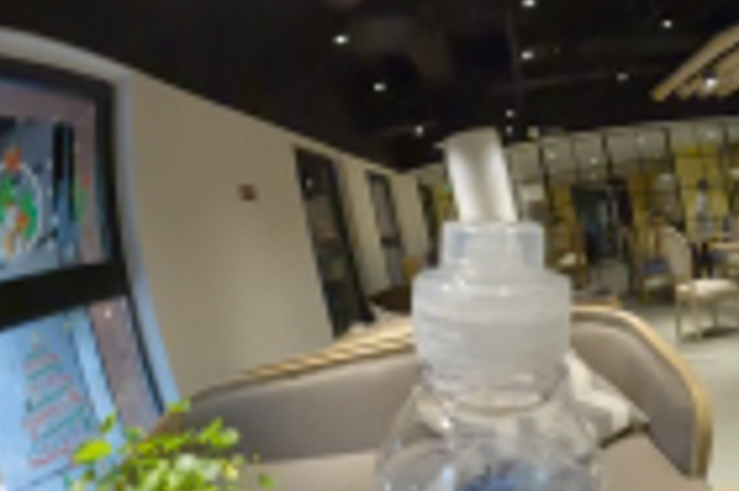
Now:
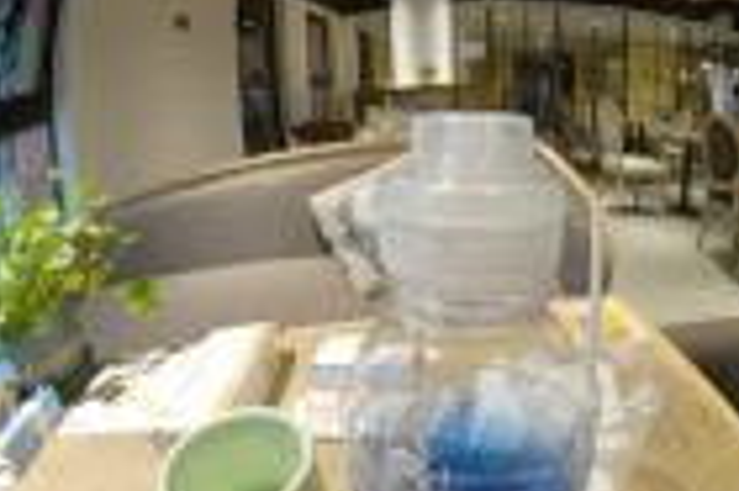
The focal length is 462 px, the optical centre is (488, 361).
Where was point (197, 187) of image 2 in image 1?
[300, 377]
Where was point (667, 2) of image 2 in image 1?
[699, 104]
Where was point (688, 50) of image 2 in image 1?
[728, 147]
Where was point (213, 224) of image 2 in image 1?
[320, 414]
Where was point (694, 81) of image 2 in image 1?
out of view
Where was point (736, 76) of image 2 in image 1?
out of view
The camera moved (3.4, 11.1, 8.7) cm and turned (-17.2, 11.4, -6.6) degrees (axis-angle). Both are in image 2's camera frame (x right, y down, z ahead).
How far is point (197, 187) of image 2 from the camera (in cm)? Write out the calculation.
In image 1: (300, 377)
Lens distortion: too large to triangulate
Estimated depth ≈ 122.5 cm
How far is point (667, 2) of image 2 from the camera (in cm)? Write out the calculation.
In image 1: (699, 104)
Lens distortion: too large to triangulate
Estimated depth ≈ 432.5 cm
